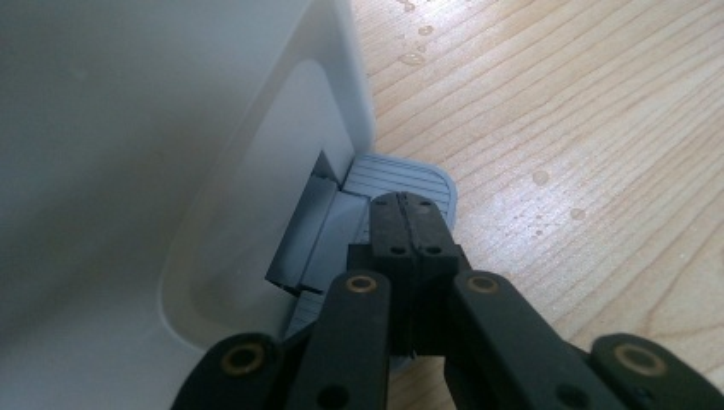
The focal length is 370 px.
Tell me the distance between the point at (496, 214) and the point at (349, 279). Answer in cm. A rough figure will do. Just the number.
7
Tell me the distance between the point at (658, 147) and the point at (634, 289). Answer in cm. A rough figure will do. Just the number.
5
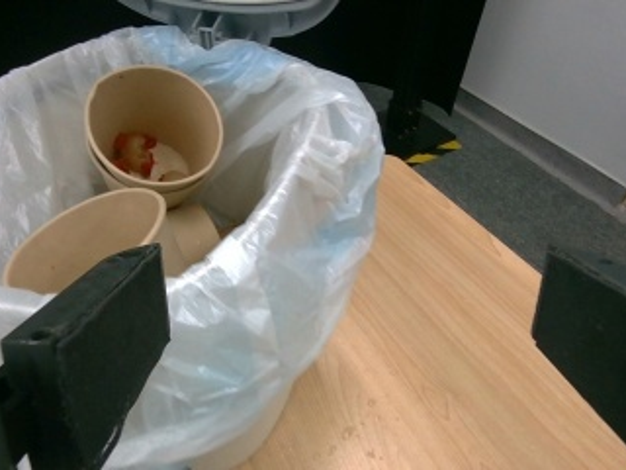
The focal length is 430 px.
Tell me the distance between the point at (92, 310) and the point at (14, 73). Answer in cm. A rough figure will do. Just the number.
25
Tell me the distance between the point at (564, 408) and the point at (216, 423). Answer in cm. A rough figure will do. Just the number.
32
